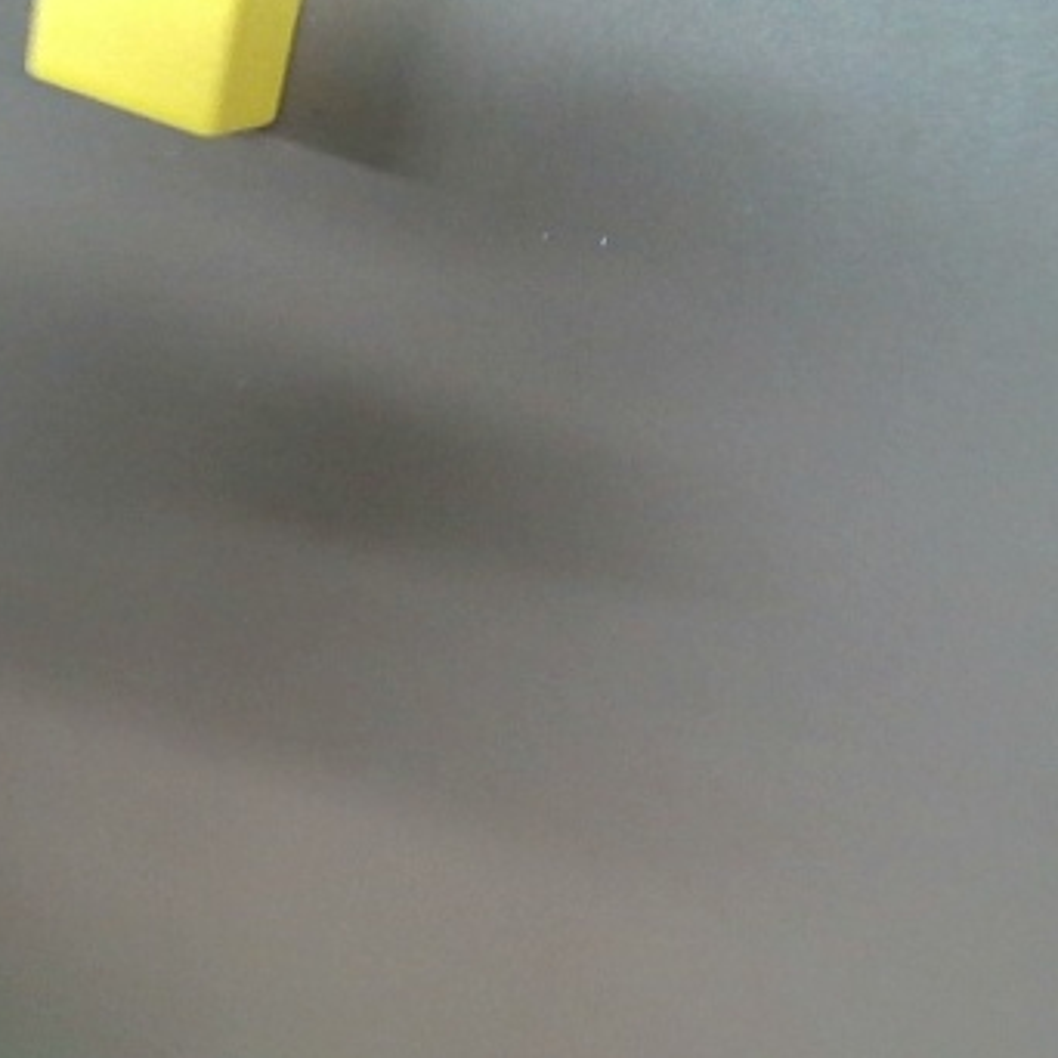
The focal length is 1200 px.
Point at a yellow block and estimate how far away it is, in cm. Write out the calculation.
Location: (165, 23)
Opposite edges: (32, 32), (292, 32)
Apparent span = 292 - 32 = 260 px
Actual span ≈ 6.6 cm
Depth = focal length × actual span / apparent span = 1200 × 6.6 / 260 = 30.5 cm
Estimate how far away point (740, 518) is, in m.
0.355
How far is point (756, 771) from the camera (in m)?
0.391
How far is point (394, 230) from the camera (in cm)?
34.0
